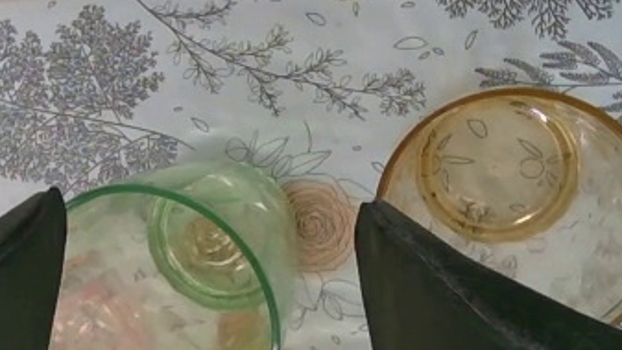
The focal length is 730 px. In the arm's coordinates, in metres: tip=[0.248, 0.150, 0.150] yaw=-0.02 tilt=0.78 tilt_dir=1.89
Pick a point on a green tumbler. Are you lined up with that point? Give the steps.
Green tumbler: pixel (179, 317)
Spot straight below the gripper: (326, 123)
Gap right in the picture ≈ -0.059 m
Gap up in the picture ≈ -0.085 m
Picture right, in the arm's axes = (cos(yaw), sin(yaw)) = (cos(-0.02), sin(-0.02)) = (1.000, -0.020)
Picture up, in the arm's axes = (-sin(yaw), cos(yaw)) = (0.020, 1.000)
Move = gap right × picture right + gap up × picture up = -0.059 × (1.000, -0.020) + (-0.085) × (0.020, 1.000) = (-0.061, -0.084) m
Goal = tip + move = (0.248, 0.150) + (-0.061, -0.084) = (0.187, 0.066) m
Distance to move = √((-0.061)² + (-0.084)²) = 0.104 m
Lined up (within 0.02 m)? 0.104 ≥ 0.02, so no
